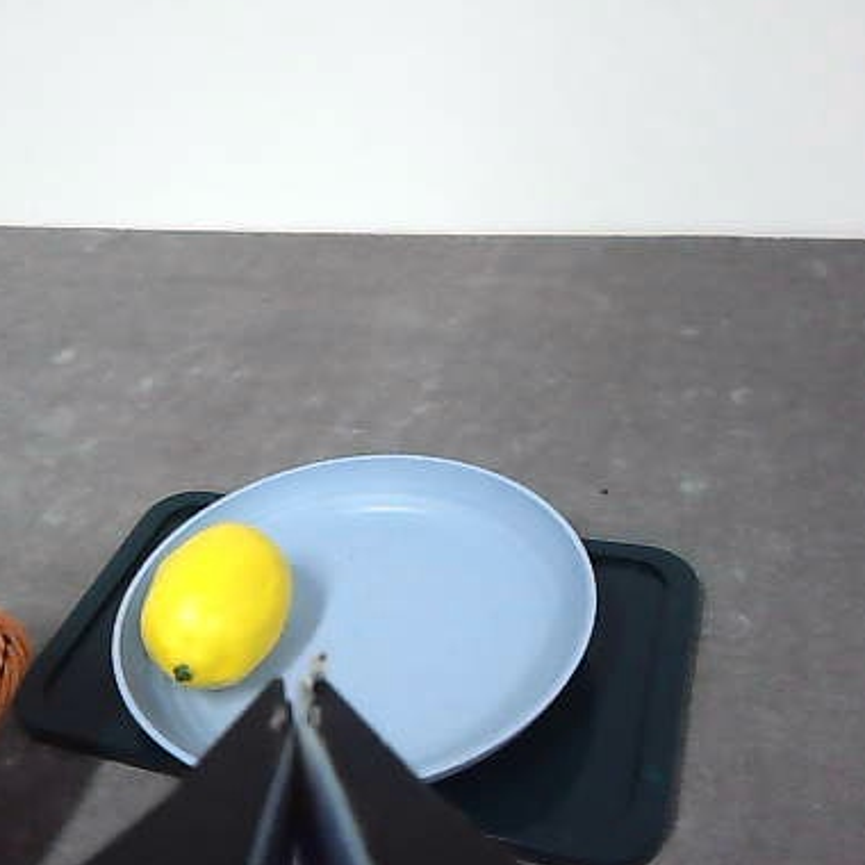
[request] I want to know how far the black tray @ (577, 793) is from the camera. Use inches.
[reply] Maybe 14.3 inches.
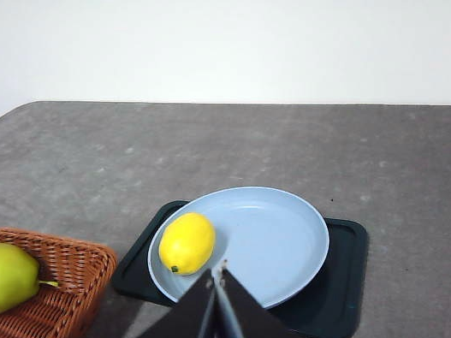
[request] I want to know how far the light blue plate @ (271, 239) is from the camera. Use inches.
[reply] Maybe 17.4 inches.
